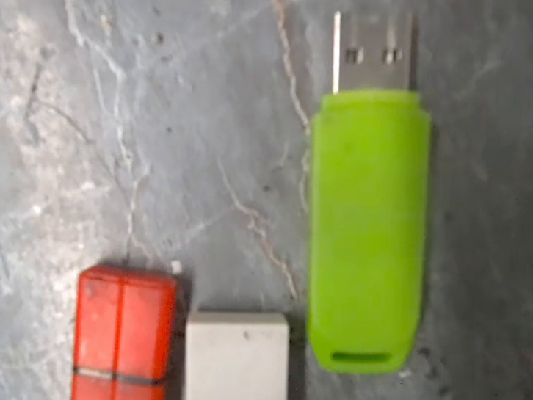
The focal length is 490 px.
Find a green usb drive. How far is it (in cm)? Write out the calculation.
Position in the image: (373, 122)
Opposite edges: (311, 192), (426, 195)
Size in pixels = √((426 − 311)² + (195 − 192)²) = 115 px
True size ≈ 1.8 cm
Distance from the camera = focal length × true size / size in pixels = 490 × 1.8 / 115 = 7.7 cm
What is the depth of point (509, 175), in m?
0.087
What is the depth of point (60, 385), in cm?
9.8
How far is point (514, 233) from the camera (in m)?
0.089
